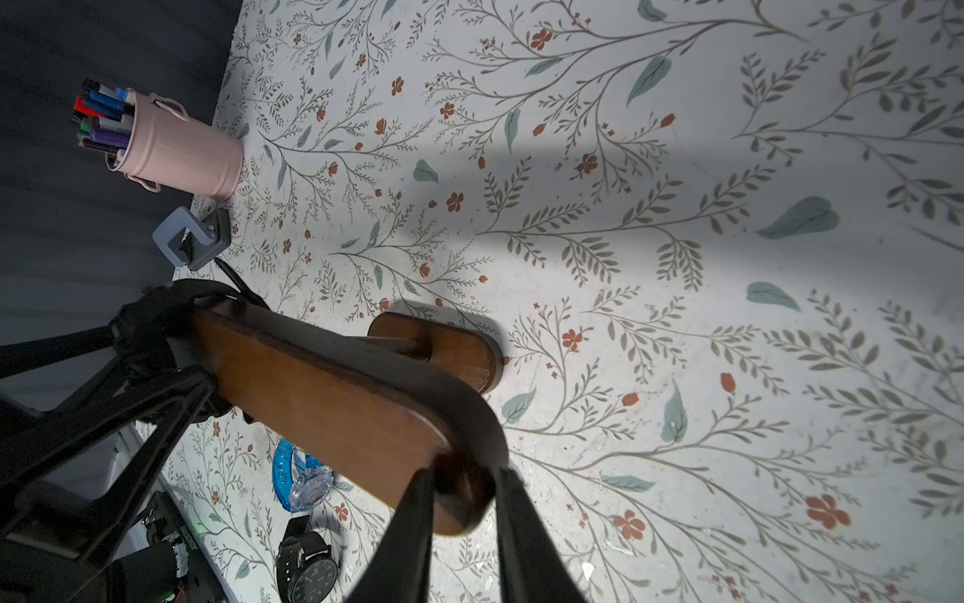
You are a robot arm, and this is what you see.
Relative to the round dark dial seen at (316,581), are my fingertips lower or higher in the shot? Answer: higher
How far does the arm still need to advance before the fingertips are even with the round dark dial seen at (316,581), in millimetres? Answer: 98
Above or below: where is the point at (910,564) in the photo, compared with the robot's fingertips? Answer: below
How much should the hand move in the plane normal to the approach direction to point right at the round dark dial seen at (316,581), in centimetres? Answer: left: 13 and down: 26
